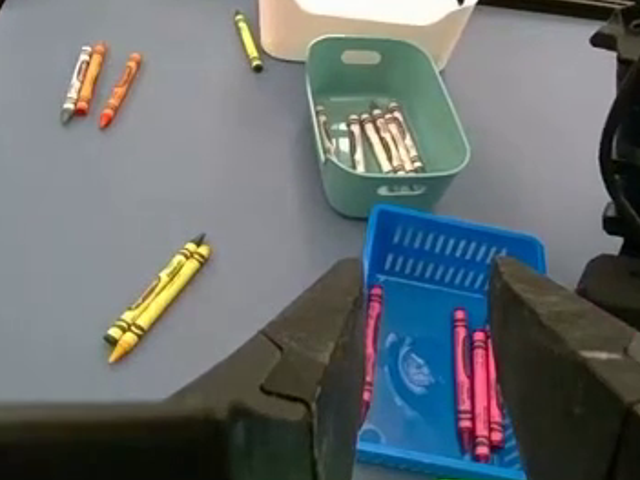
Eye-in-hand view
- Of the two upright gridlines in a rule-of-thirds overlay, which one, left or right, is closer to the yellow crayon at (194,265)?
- Left
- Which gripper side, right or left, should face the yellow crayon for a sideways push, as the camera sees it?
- Left
